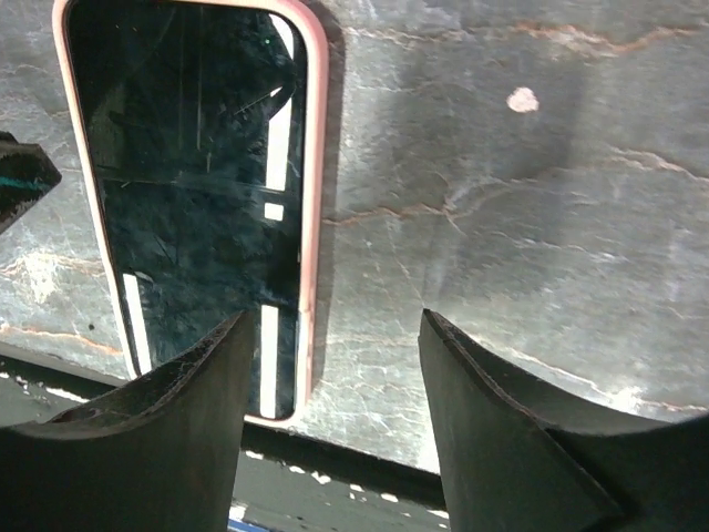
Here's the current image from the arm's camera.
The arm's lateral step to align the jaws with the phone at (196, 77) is 1.5 inches left.
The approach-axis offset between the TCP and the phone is 1.6 inches.
